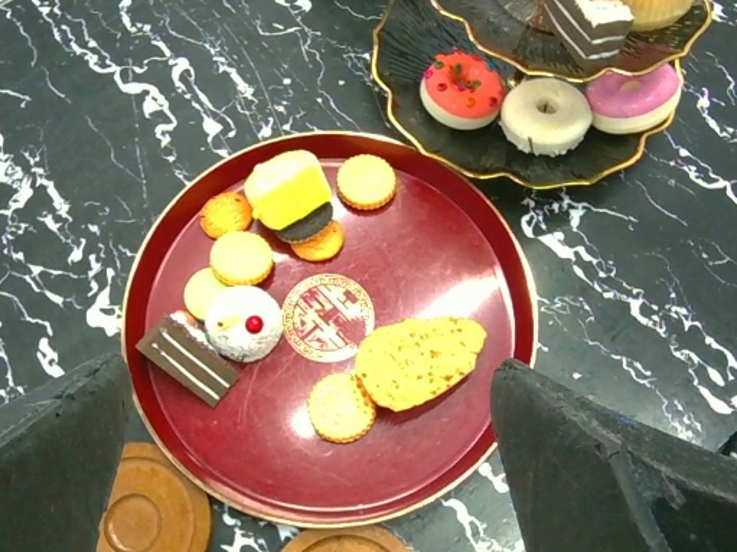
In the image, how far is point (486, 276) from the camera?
49.1cm

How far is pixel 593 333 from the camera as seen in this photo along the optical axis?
47.9cm

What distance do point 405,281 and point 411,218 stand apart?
0.055 meters

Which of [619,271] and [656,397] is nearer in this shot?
[656,397]

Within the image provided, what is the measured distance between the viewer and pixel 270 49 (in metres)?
0.572

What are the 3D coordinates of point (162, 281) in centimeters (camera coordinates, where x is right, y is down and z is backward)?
(-16.2, 0.5, -47.9)

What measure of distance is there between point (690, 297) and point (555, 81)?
199 millimetres

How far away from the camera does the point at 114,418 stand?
13.3 cm

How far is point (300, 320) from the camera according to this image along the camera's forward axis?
0.471 m

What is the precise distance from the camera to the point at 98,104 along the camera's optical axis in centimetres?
54.5

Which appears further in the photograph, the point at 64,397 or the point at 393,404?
the point at 393,404

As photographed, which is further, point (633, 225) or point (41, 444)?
point (633, 225)

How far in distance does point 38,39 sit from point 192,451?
423 mm

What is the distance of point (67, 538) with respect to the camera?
107 mm

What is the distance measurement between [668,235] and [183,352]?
0.384m

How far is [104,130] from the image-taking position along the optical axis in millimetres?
536

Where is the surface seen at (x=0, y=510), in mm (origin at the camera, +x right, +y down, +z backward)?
(-53, 34, -84)

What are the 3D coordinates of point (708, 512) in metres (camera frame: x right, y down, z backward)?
(0.037, 0.026, -0.070)

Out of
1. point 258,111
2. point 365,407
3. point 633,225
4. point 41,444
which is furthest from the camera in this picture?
point 258,111

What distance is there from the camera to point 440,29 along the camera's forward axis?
55.4cm

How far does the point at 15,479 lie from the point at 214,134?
48.0 cm

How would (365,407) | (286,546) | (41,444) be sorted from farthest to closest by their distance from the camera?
(365,407) → (286,546) → (41,444)

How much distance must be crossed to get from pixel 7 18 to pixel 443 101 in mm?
432
